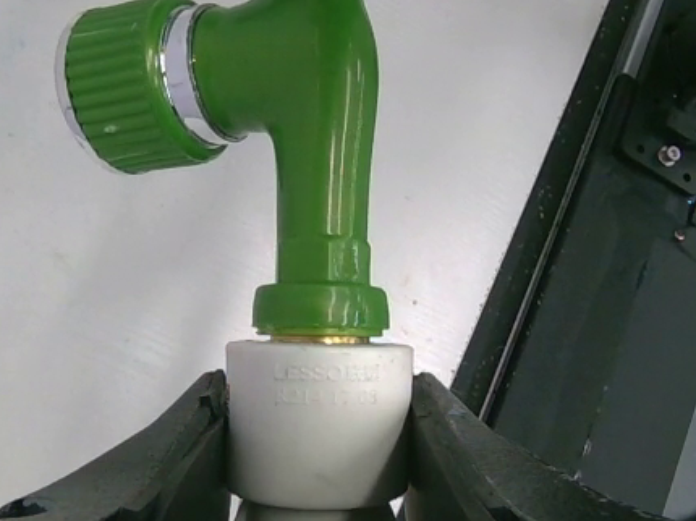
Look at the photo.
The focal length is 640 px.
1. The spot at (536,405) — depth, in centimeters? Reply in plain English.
The spot at (536,405) has a depth from the camera of 38 cm.
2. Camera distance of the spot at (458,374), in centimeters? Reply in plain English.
The spot at (458,374) is at a depth of 38 cm.
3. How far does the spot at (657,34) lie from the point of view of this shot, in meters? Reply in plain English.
Measured from the camera, the spot at (657,34) is 0.46 m away.
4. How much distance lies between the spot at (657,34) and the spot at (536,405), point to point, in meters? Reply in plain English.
The direct distance between the spot at (657,34) and the spot at (536,405) works out to 0.28 m.
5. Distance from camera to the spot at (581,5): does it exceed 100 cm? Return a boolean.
False
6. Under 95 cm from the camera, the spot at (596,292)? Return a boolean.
True
